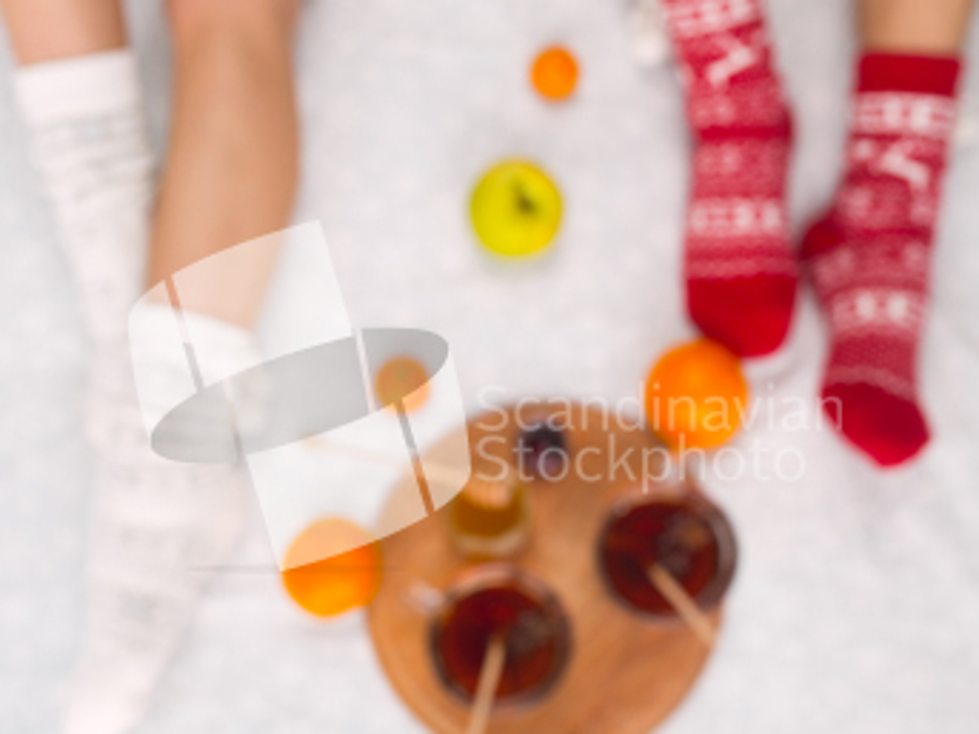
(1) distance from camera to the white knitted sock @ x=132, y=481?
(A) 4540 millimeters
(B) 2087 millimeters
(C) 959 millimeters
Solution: (C)
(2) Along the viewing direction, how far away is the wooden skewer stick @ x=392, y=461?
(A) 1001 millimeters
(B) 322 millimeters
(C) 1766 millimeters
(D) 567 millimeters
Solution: (A)
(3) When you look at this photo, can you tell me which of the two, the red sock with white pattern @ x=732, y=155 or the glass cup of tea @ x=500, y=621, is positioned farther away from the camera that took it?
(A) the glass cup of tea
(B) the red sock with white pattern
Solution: (B)
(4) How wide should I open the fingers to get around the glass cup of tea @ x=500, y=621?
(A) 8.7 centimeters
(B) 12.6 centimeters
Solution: (A)
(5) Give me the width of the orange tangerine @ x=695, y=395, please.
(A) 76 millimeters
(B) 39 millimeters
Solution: (A)
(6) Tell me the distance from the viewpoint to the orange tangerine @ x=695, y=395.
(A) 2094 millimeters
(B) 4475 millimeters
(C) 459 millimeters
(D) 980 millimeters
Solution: (D)
